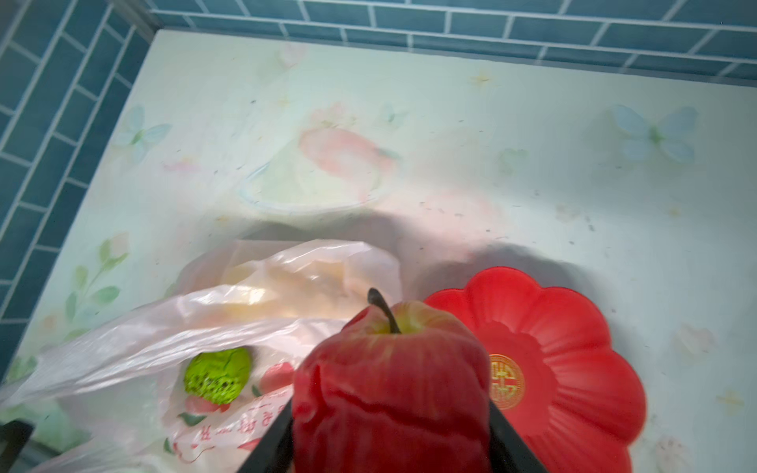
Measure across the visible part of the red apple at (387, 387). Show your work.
Physical size ~ 5.2 cm
Opposite edges: (294, 387), (488, 387)
Apparent size = 488 - 294 = 194 px
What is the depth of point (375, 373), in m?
0.066
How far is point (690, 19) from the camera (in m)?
0.339
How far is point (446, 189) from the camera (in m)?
0.398
